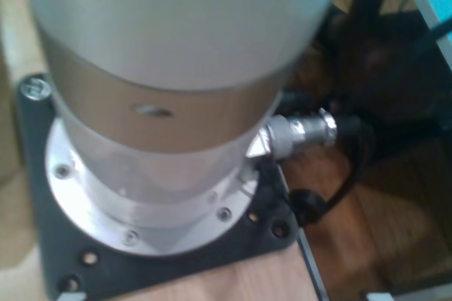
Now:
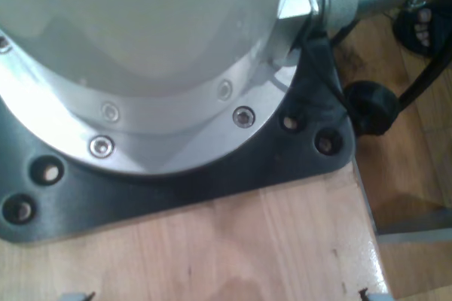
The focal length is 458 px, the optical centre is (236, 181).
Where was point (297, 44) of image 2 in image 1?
[257, 167]
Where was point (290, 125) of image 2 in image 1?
[254, 218]
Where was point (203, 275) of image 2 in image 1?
out of view
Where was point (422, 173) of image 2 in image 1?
[369, 255]
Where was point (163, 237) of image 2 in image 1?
[168, 300]
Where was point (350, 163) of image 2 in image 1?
[296, 243]
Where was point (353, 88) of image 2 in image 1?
[294, 193]
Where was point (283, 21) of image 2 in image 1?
[249, 158]
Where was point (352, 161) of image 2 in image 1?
[298, 242]
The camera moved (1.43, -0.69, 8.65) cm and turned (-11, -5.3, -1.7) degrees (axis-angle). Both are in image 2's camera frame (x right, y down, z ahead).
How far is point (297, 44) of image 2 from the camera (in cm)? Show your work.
Same point in image 1: (257, 167)
Lens distortion: small
Without the rotation = (257, 167) rotated by (11, 5.3, 1.7) degrees = (303, 78)
Disparity in y = 78 - 44 = 34 px
Pixels from centre = 78 - 181 = -103 px
Depth = (focal length * move down - pixels from centre * move ahead) / disparity = (458 * (-0.69) - (-103) * 8.65) / 34 = (-316.02 - (-890.95)) / 34 = 574.93 / 34 = 16.9 cm
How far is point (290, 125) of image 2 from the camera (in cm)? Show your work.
Same point in image 1: (254, 218)
Lens distortion: small
Without the rotation = (254, 218) rotated by (11, 5.3, 1.7) degrees = (297, 131)
Disparity in x = 297 - 290 = 7 px, too small to triangulate
Estimated depth ~ 19.3 cm
